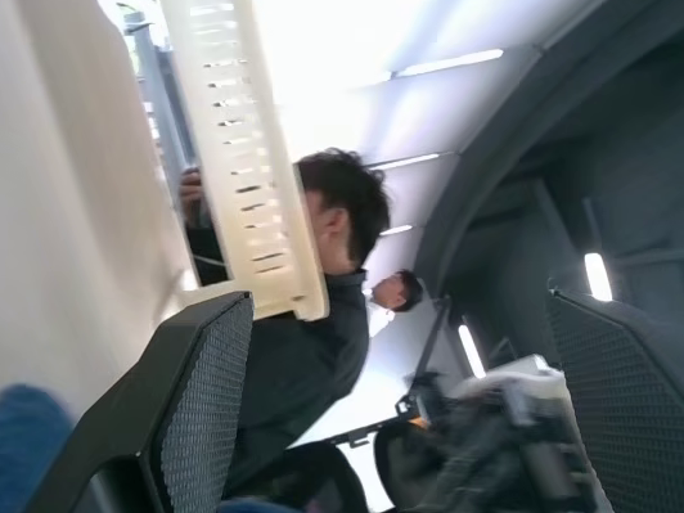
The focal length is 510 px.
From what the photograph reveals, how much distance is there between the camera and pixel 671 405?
2.54 inches

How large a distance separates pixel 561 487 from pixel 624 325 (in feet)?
0.350

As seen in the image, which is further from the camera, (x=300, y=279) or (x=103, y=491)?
(x=300, y=279)

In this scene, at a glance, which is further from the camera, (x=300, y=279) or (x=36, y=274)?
(x=300, y=279)

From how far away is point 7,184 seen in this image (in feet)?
0.574

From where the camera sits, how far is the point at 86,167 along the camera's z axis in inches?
10.51

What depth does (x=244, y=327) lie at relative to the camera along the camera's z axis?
0.328 feet

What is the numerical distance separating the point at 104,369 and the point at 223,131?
12.8 cm

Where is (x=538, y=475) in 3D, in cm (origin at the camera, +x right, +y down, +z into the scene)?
(6.4, 7.2, 16.0)

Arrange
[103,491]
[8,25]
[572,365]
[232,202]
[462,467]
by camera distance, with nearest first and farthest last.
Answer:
[103,491] → [572,365] → [462,467] → [8,25] → [232,202]

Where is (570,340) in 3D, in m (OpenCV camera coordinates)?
(0.043, 0.016, 0.094)

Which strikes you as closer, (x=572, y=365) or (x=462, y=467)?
(x=572, y=365)

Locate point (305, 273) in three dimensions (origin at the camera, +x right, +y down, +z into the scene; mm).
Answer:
(-20, 9, 278)

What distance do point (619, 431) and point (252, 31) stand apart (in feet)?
0.789

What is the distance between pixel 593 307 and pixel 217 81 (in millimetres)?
222

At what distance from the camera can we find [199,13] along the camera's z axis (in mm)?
248

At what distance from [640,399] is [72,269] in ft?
0.694

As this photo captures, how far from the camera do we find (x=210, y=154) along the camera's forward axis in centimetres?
26.3

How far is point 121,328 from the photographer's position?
250mm

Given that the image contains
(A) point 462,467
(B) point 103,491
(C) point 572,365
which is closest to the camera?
(B) point 103,491

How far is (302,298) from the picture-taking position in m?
0.282

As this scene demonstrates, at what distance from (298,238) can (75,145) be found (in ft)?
0.402

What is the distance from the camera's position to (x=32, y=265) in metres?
0.176
